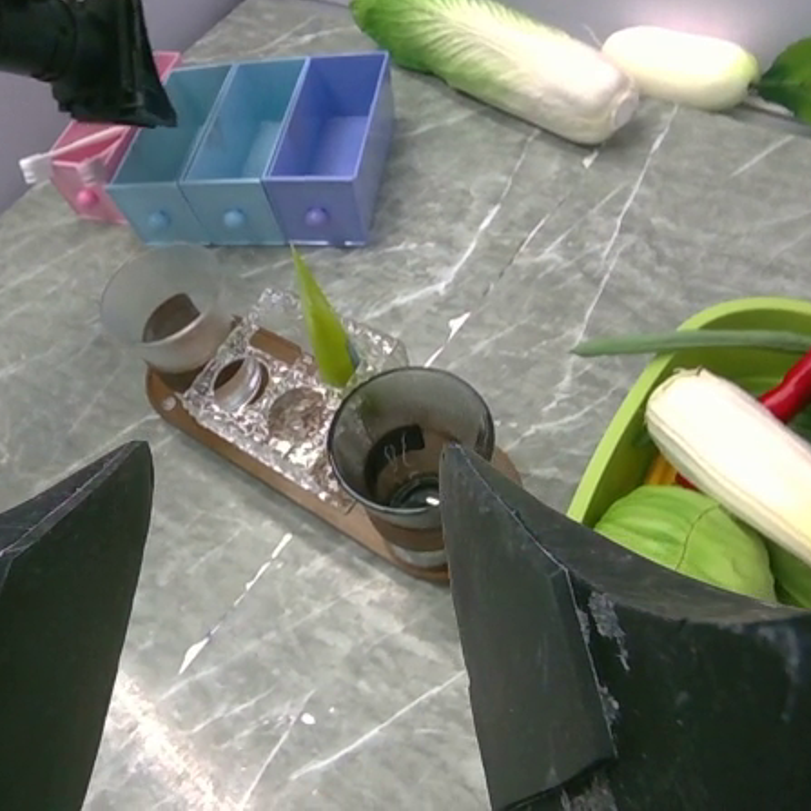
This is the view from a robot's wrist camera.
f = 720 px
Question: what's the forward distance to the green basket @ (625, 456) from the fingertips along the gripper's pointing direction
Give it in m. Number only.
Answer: 0.136

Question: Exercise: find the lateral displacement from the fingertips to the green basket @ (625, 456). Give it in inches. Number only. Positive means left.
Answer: -6.9

